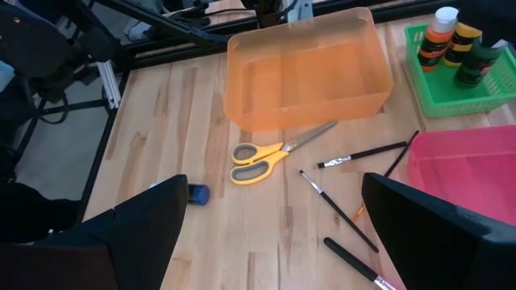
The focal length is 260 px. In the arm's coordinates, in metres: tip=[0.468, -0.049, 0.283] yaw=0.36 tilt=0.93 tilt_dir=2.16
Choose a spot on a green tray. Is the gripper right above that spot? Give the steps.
Green tray: pixel (445, 107)
Spot straight below the gripper: (329, 262)
Offset right in the picture ≈ 0.183 m
Offset up in the picture ≈ 0.181 m
Picture right, in the arm's axes = (cos(yaw), sin(yaw)) = (cos(0.36), sin(0.36)) = (0.936, 0.352)
Picture up, in the arm's axes = (-sin(yaw), cos(yaw)) = (-0.352, 0.936)
Move = offset right × picture right + offset up × picture up = 0.183 × (0.936, 0.352) + 0.181 × (-0.352, 0.936) = (0.108, 0.234) m
New position = tip + move = (0.468, -0.049) + (0.108, 0.234) = (0.576, 0.185) m
Distance to move = √(0.108² + 0.234²) = 0.258 m
Lined up (within 0.02 m)? 0.258 ≥ 0.02, so no
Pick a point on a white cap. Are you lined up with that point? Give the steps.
White cap: pixel (443, 24)
Spot straight below the gripper: (329, 262)
Offset right in the picture ≈ 0.198 m
Offset up in the picture ≈ 0.280 m
Picture right, in the arm's axes = (cos(yaw), sin(yaw)) = (cos(0.36), sin(0.36)) = (0.936, 0.352)
Picture up, in the arm's axes = (-sin(yaw), cos(yaw)) = (-0.352, 0.936)
Move = offset right × picture right + offset up × picture up = 0.198 × (0.936, 0.352) + 0.280 × (-0.352, 0.936) = (0.087, 0.332) m
New position = tip + move = (0.468, -0.049) + (0.087, 0.332) = (0.555, 0.283) m
Distance to move = √(0.087² + 0.332²) = 0.343 m
Lined up (within 0.02 m)? 0.343 ≥ 0.02, so no
